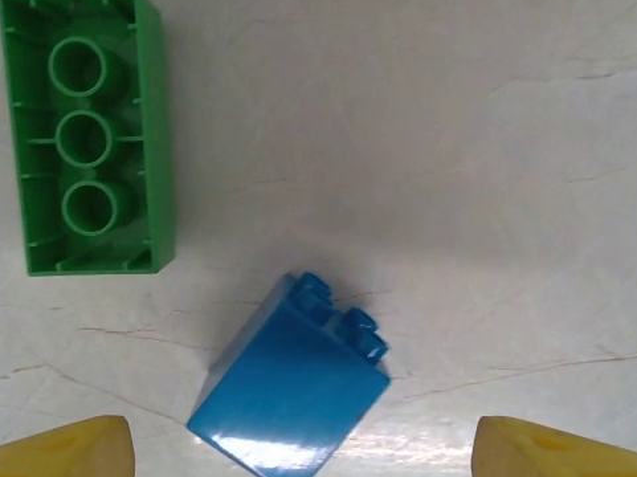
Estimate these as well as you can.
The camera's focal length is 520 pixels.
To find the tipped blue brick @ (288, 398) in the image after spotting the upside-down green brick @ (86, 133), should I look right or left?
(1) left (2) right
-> 2
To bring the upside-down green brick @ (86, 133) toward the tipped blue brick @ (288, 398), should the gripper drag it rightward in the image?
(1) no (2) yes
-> 2
